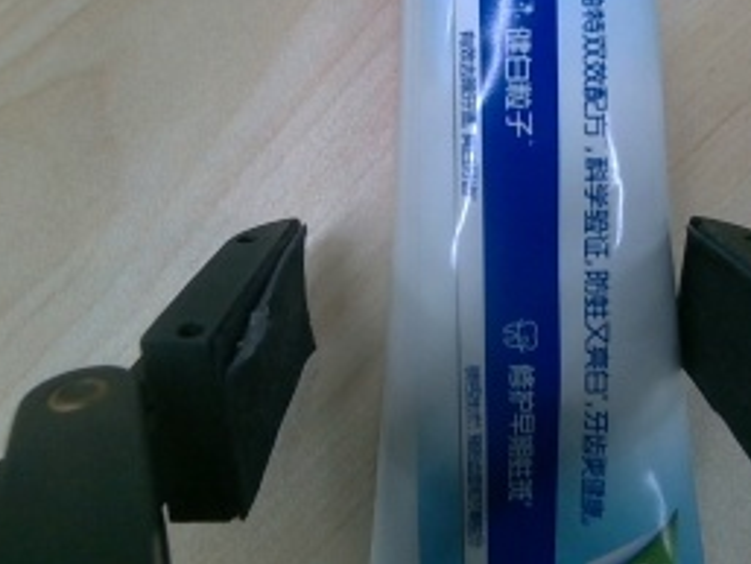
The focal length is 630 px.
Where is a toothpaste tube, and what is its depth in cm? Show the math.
Position in the image: (533, 457)
Opposite edges: (398, 222), (664, 222)
Size in pixels = 664 - 398 = 266 px
Actual size ≈ 4.0 cm
Depth = focal length × actual size / size in pixels = 630 × 4.0 / 266 = 9.5 cm
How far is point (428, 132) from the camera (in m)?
0.095
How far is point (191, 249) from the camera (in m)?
0.116
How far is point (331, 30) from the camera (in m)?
0.119
